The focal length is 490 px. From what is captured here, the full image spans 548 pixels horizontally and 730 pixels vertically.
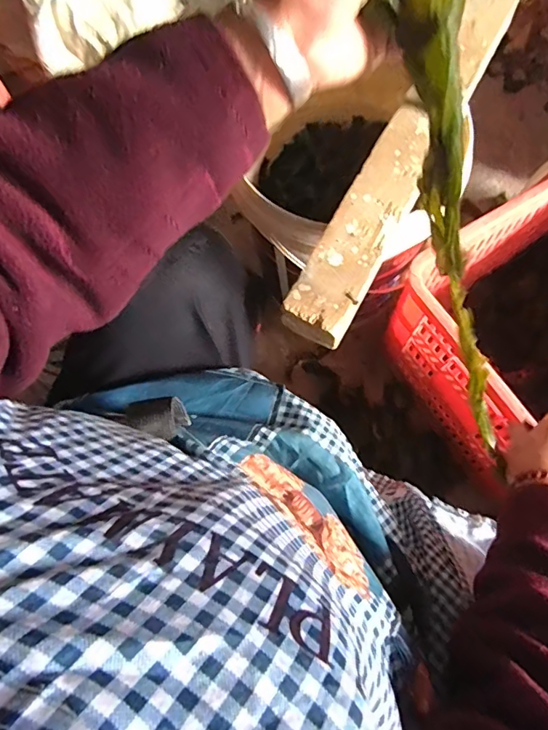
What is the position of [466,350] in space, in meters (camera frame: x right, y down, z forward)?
(0.175, -0.013, 0.433)

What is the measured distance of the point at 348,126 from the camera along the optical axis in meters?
0.756

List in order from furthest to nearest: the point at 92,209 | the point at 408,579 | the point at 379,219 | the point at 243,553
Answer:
the point at 379,219 > the point at 408,579 > the point at 92,209 > the point at 243,553

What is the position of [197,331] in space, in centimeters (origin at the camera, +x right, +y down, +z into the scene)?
(-6.8, -3.0, 43.3)

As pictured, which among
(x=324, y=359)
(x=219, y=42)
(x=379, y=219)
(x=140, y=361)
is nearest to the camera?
(x=219, y=42)

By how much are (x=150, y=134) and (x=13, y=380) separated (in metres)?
0.168

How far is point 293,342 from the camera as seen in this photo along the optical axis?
2.995 ft

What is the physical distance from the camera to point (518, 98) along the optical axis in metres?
1.063

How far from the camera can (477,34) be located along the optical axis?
0.560 meters

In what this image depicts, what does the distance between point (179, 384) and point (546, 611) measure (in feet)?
0.978

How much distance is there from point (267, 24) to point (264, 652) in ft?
0.830

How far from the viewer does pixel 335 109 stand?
0.750 m

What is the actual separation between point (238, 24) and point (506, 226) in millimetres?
564

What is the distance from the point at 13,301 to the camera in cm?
26.0

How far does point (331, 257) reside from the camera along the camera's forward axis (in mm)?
482

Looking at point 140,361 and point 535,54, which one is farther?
point 535,54

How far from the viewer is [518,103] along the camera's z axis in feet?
3.480

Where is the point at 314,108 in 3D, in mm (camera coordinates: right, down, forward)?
(64, -405, 746)

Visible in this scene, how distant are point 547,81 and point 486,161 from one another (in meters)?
0.268

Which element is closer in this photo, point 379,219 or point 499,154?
point 379,219

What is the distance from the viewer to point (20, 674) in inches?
4.24

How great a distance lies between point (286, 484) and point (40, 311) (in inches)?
6.96

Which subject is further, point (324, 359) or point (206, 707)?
point (324, 359)
